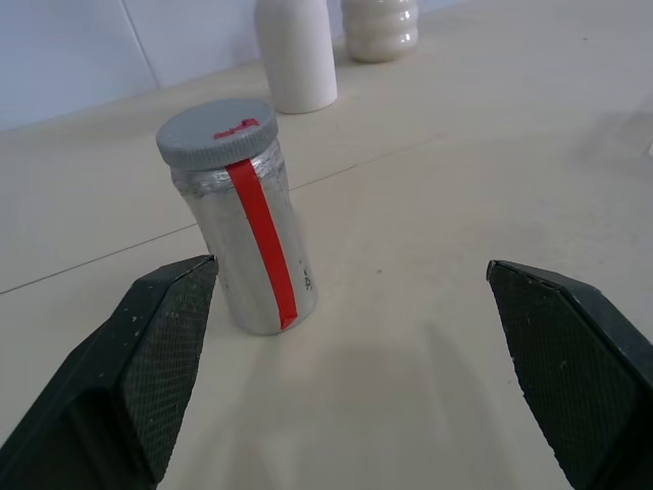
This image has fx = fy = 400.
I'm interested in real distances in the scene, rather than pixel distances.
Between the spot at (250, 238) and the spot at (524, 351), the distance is 115 millimeters.
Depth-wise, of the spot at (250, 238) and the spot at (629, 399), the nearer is the spot at (629, 399).
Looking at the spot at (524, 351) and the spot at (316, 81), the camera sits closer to the spot at (524, 351).
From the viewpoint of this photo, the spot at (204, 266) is 94 millimeters away.
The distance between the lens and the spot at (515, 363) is 90 millimeters.
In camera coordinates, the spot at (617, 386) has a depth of 60 millimeters.
